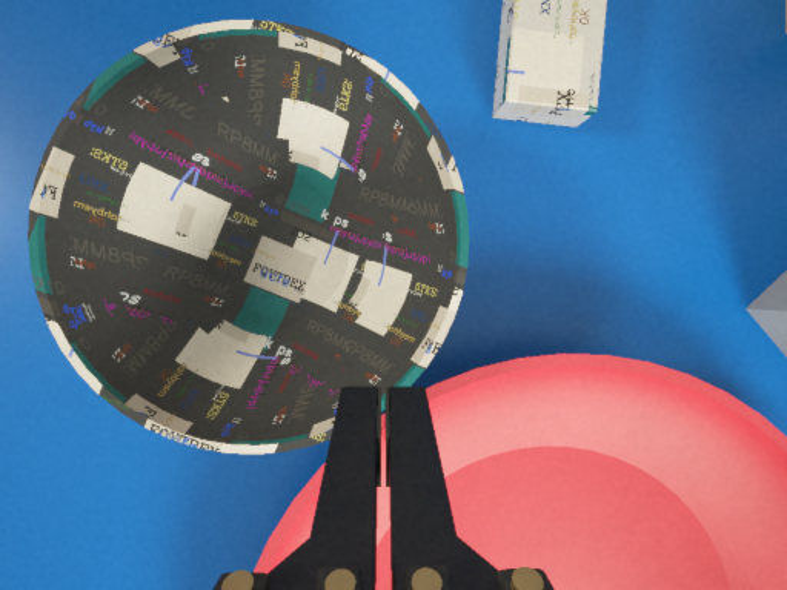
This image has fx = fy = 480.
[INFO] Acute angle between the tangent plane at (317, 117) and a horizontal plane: 51 degrees
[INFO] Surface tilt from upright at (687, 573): 90 degrees
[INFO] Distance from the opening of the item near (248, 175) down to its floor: 5.3 centimeters
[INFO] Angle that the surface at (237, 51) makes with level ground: 64 degrees
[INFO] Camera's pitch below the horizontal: 86 degrees
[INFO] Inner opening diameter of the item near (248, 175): 13.9 centimeters
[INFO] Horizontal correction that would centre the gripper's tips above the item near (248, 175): 6.3 centimeters
